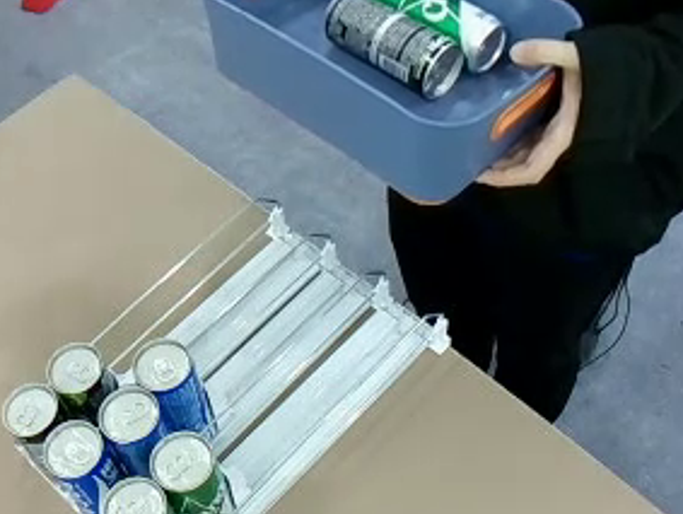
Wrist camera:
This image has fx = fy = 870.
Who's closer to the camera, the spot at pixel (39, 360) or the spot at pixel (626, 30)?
The spot at pixel (626, 30).
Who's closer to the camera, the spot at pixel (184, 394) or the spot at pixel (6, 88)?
The spot at pixel (184, 394).
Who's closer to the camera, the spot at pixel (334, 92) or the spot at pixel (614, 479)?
The spot at pixel (334, 92).
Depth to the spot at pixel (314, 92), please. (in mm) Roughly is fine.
Around 673 millimeters.
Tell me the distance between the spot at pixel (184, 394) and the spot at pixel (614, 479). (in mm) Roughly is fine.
Around 411 millimeters.
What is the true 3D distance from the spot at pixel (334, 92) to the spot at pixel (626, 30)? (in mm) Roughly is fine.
Around 238 millimeters.
